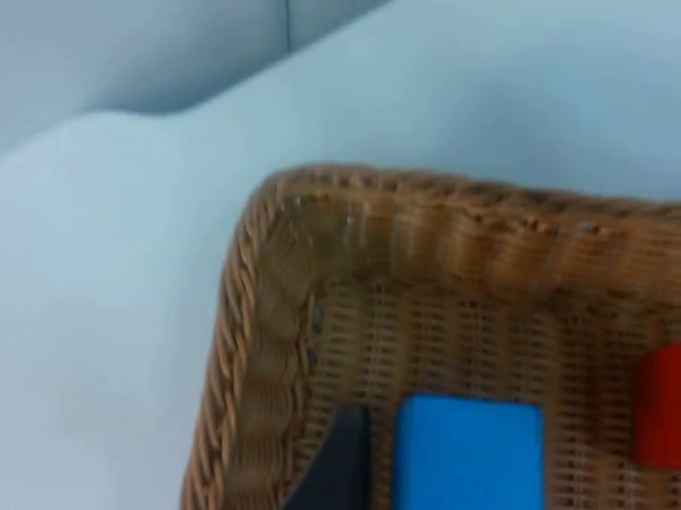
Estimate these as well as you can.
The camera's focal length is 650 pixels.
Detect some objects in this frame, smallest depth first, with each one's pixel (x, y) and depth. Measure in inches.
- blue cube: [451, 454], 9.5 in
- red cube: [658, 402], 10.9 in
- brown wicker basket: [341, 285], 12.4 in

